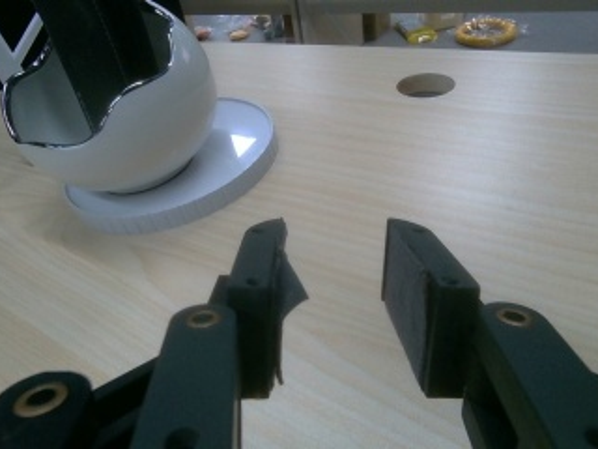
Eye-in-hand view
Point (327, 141) or point (2, 304), which one's closer?
Point (2, 304).
what is distance of point (469, 131) to the camera
288mm.
I need the actual distance from point (2, 304) to point (327, 141), not the on-screen one.
237mm.
Of point (570, 309) and point (350, 193), which one is farther from the camera?
Point (350, 193).
